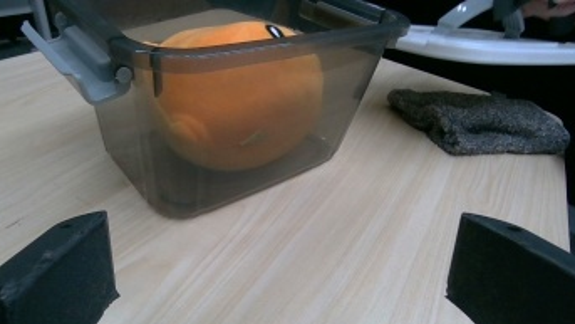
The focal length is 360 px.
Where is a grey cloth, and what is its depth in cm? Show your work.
Location: (480, 121)
Endpoints: (405, 121), (566, 128)
Apparent size = √((566 − 405)² + (128 − 121)²) = 161 px
Actual size ≈ 18.8 cm
Distance from the camera = focal length × actual size / apparent size = 360 × 18.8 / 161 = 42.0 cm
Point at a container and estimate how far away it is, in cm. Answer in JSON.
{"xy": [136, 126], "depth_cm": 22.3}
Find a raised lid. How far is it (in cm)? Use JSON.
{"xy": [497, 46], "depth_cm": 31.3}
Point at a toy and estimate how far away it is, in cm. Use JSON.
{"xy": [245, 93], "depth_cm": 22.2}
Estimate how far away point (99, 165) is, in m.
0.304
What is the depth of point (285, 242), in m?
0.263
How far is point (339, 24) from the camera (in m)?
0.324
